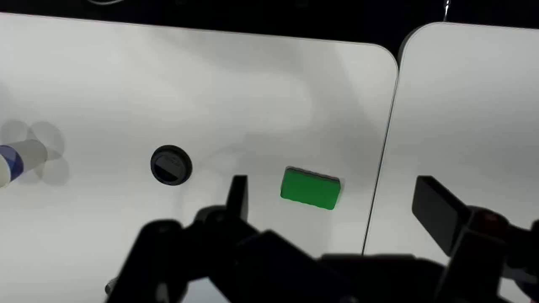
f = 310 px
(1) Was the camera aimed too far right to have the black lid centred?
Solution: Yes
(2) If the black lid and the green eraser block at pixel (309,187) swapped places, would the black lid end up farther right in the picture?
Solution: Yes
